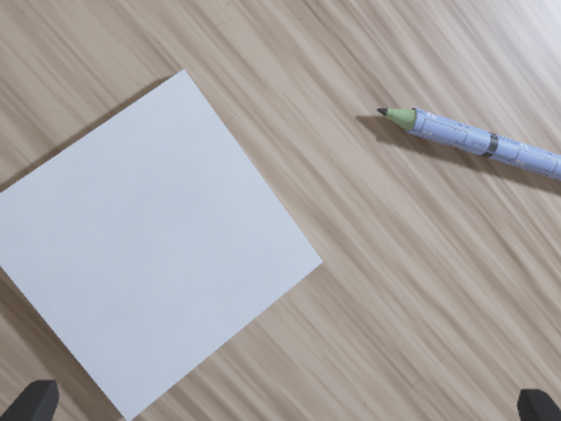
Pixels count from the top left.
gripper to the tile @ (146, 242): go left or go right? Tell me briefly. The tile @ (146, 242)? left.
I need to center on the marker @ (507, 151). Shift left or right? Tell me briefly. Right!
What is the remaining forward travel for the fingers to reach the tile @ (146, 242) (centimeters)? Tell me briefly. Approximately 11.1 cm.
